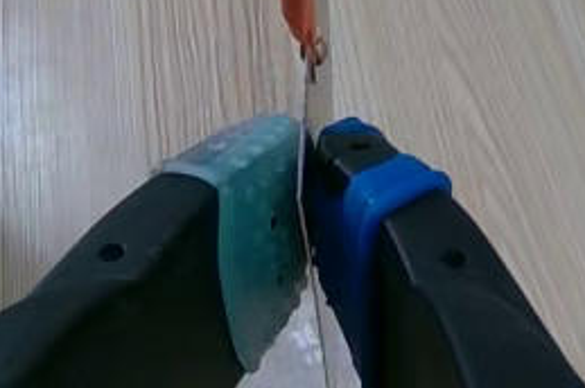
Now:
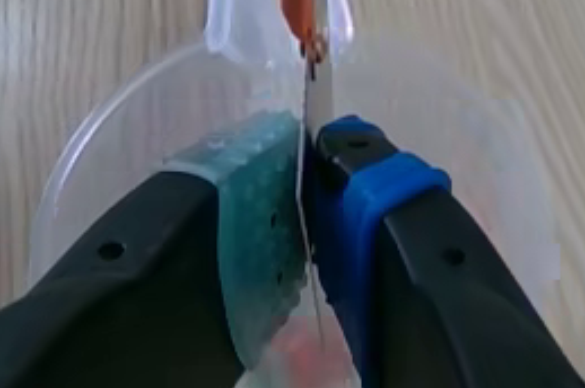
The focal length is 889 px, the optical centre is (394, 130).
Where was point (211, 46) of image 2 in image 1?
hidden
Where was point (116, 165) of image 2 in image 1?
hidden
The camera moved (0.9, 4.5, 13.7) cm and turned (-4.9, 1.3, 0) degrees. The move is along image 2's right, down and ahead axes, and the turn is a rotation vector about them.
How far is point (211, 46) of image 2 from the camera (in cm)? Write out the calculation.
Match in image 1: hidden, so can't triangulate
Depth ≈ 27.9 cm
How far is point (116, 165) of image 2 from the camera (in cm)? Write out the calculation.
Match in image 1: hidden, so can't triangulate
Depth ≈ 26.0 cm
